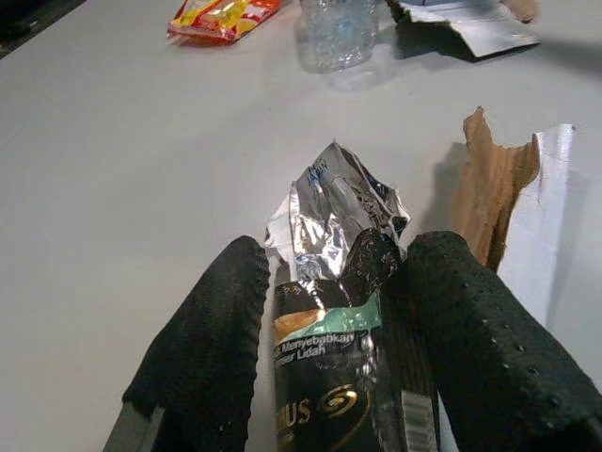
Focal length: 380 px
the crumpled dark foil snack wrapper depth (from camera): 10.1 cm
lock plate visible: No
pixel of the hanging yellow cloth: Can't see any hanging yellow cloth
